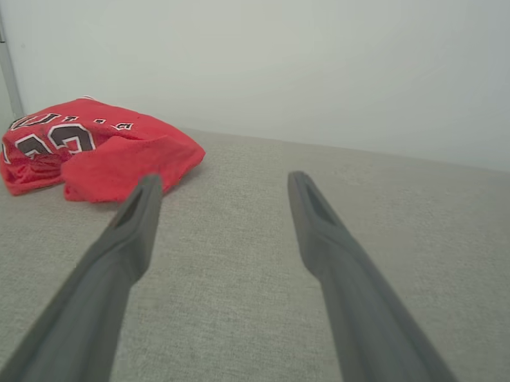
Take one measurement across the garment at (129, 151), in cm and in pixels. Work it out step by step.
True size ≈ 21.6 cm
Edges: (2, 143), (203, 156)
Size in pixels = √((203 − 2)² + (156 − 143)²) = 201 px
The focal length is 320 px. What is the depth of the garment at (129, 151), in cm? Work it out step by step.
Distance = focal length × true size / size in pixels = 320 × 21.6 / 201 = 34.4 cm
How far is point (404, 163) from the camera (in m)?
0.47
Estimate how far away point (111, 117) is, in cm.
40.5
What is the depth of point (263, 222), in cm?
31.7
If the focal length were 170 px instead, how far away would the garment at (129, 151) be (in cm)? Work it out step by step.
Distance = focal length × true size / size in pixels = 170 × 21.6 / 201 = 18.3 cm
